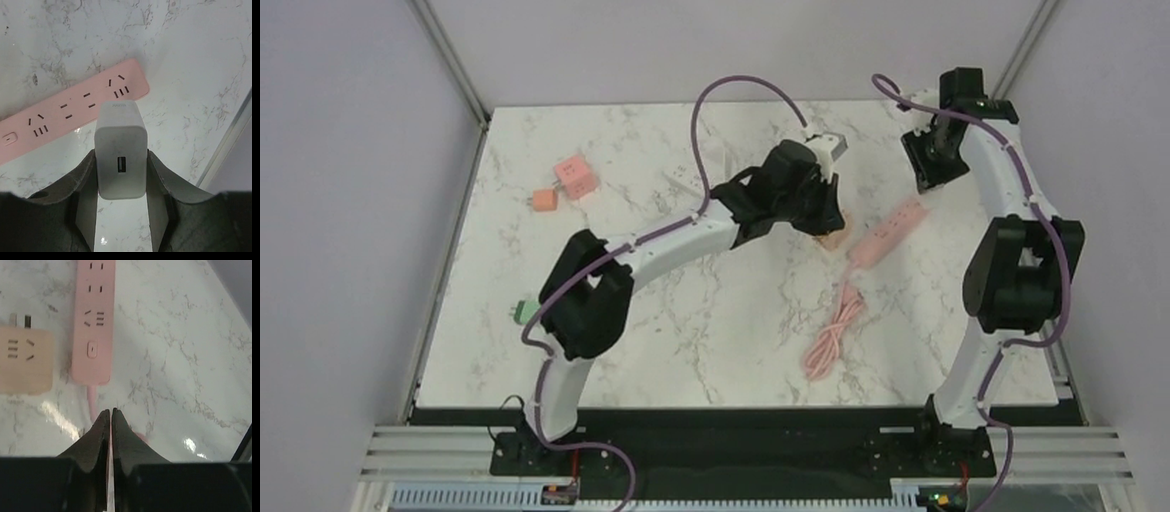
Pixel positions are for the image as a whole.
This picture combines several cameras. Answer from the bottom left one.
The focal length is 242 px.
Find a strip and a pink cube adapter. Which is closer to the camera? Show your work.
Strip: pixel (95, 312), depth: about 27.6 cm
Pink cube adapter: pixel (18, 358), depth: about 20.7 cm
Depths: 20.7 < 27.6
Closer: pink cube adapter
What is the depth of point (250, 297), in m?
0.462
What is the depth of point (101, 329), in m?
0.277
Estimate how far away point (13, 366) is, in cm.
20.5
